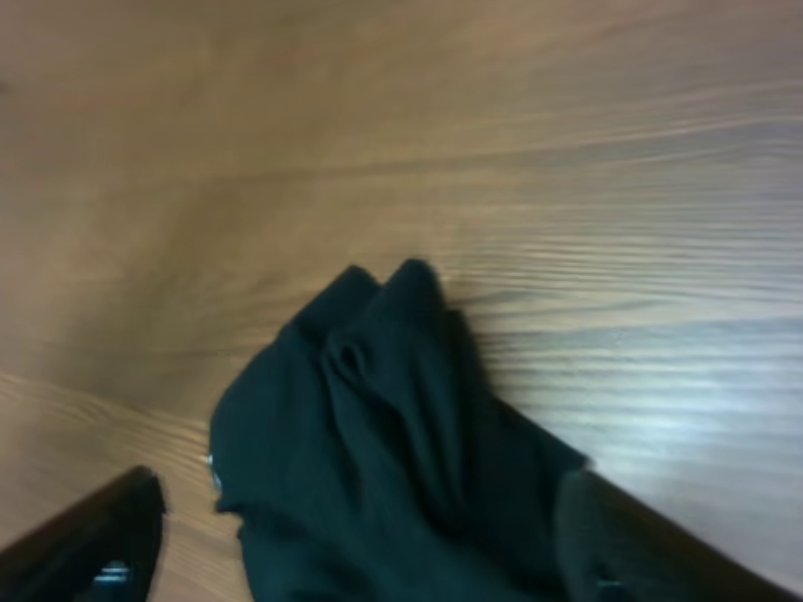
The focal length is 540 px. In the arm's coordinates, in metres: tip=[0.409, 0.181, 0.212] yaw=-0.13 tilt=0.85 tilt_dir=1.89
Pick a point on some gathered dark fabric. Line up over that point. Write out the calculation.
Gathered dark fabric: at (407, 495)
Where the gripper would land: (552, 484)
Offset right in the image: about -0.042 m
Offset up in the image: about -0.003 m
Image right, in the arm's axes = (cos(yaw), sin(yaw)) = (cos(-0.13), sin(-0.13)) = (0.992, -0.130)
Image up, in the arm's axes = (-sin(yaw), cos(yaw)) = (0.130, 0.992)
Move = offset right * image right + offset up * image up = -0.042 * (0.992, -0.130) + (-0.003) * (0.130, 0.992) = (-0.042, 0.002) m
Target = tip + move = (0.409, 0.181) + (-0.042, 0.002) = (0.367, 0.183) m
Distance to move = sqrt((-0.042)^2 + 0.002^2) = 0.042 m
Lined up before moving (within 0.02 m)? 0.042 >= 0.02, so no
